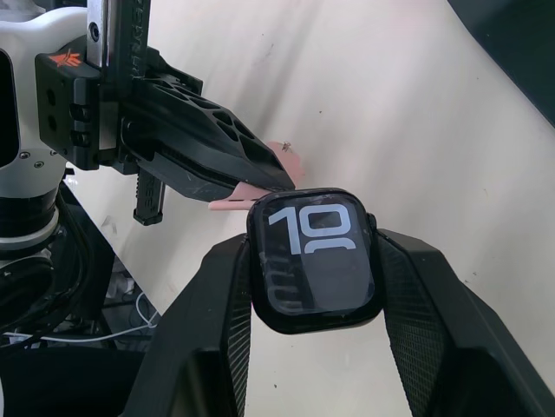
Between pixel (90, 29) and pixel (511, 163), the nearer to the camera turns out to be pixel (90, 29).
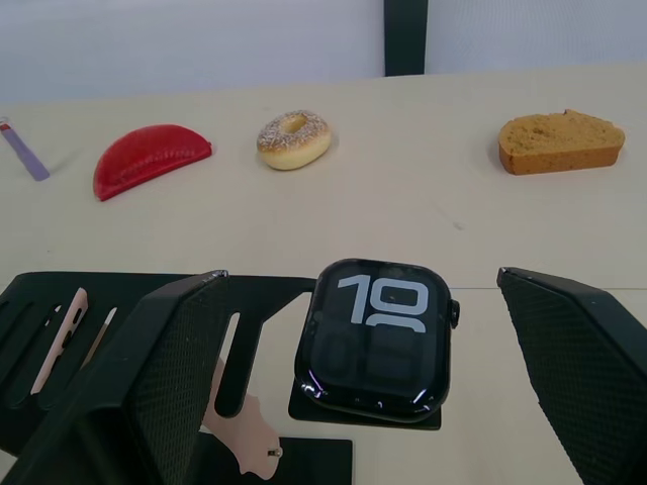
Between pixel (48, 342) and pixel (265, 154), the nearer to the camera turns out to be pixel (48, 342).
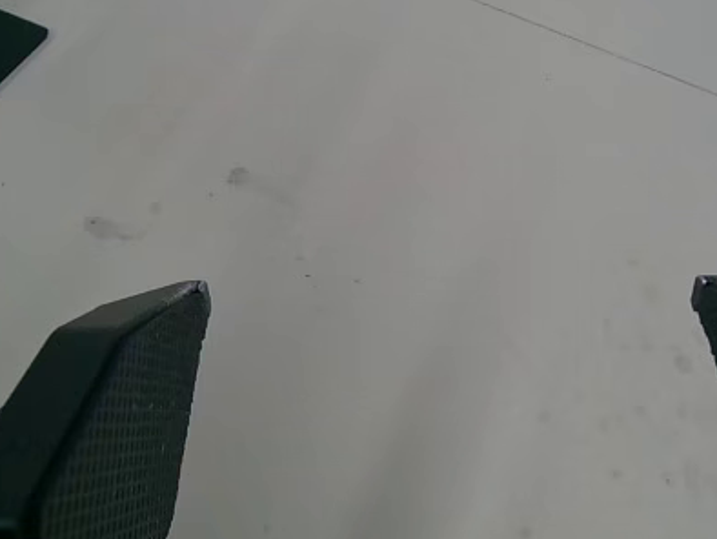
Between pixel (610, 44) and pixel (470, 516), the nearer to the camera turns out to be pixel (470, 516).
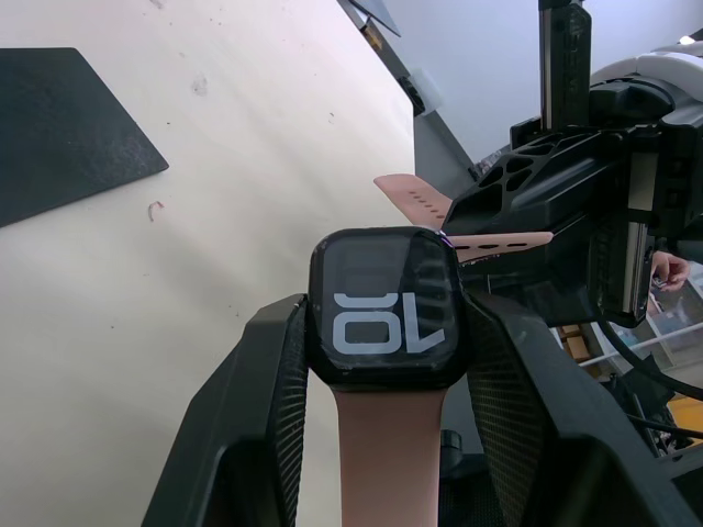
Between pixel (215, 116) and pixel (328, 326), the nearer to the camera turns out to be pixel (328, 326).
